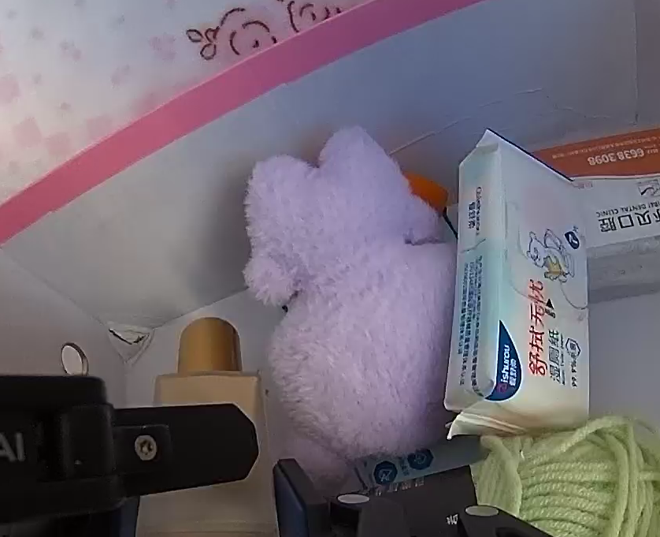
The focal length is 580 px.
**Question:** Point to the green yarn, then give the depth in centimetres.
**Answer:** (599,498), 11.2 centimeters

**Question:** Locate the bottle and estimate the distance from the camera (centimetres).
**Answer:** (208,527), 11.9 centimeters

**Question:** depth of pixel (65,355)
Answer in centimetres. Tell me briefly.
**Answer:** About 23.6 centimeters from the camera.

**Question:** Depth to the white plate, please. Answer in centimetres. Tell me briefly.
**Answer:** I can't see the white plate here.

